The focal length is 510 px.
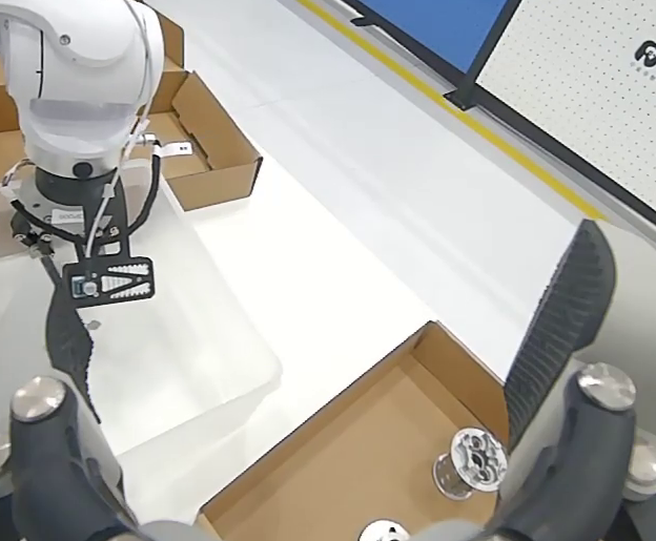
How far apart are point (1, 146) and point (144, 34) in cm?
36.4

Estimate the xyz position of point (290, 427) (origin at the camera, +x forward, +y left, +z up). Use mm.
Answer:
(511, 38, -154)

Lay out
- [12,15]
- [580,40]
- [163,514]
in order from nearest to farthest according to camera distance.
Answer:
[12,15], [163,514], [580,40]

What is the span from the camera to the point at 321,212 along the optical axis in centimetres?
70.7

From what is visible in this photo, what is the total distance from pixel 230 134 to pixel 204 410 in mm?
345

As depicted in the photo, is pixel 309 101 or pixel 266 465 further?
pixel 309 101

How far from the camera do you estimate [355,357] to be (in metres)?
0.58

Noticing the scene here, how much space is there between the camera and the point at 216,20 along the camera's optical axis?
2.11 metres

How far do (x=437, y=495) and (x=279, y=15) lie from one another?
2.28m

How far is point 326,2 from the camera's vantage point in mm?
2498

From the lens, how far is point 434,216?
5.514ft

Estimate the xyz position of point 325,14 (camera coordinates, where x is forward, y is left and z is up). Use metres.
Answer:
(2.418, 0.028, 1.235)

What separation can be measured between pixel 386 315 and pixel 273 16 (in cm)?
206.8

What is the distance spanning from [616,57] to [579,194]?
0.58m

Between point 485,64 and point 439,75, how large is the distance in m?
0.33

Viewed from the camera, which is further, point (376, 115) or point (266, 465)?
point (376, 115)

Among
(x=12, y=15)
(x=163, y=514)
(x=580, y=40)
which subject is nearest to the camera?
(x=12, y=15)

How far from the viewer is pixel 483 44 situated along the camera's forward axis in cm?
197.2

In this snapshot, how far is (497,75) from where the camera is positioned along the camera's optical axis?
1985mm

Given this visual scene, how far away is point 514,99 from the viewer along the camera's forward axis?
6.511ft

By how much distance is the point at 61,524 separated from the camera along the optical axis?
0.07 metres

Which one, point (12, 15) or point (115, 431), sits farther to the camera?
point (115, 431)

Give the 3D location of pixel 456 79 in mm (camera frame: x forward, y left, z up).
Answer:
(2153, -552, 799)
